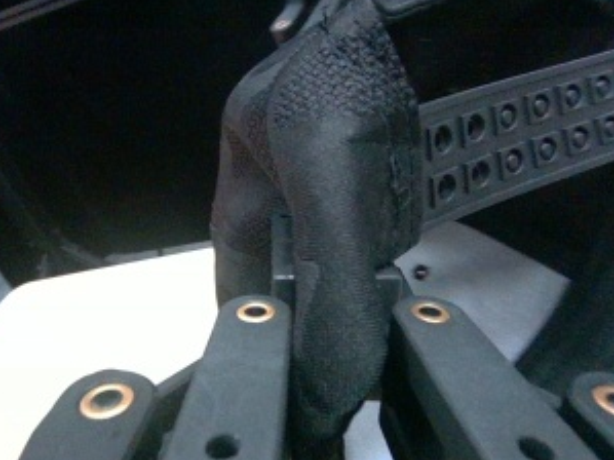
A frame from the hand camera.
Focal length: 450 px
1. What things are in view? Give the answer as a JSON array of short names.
["gripper fingers", "fabric item", "strap with rows of holes", "pale flat surface"]
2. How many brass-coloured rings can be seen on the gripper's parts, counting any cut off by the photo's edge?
Four
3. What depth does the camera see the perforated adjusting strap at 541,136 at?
It's about 102 millimetres away.
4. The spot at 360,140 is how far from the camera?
Somewhere near 75 millimetres.
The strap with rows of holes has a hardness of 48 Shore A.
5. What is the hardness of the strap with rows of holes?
The strap's hardness is 48 Shore A.
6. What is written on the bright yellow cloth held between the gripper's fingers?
The cloth between the fingers is black, not bright yellow, and no writing can be seen on it.
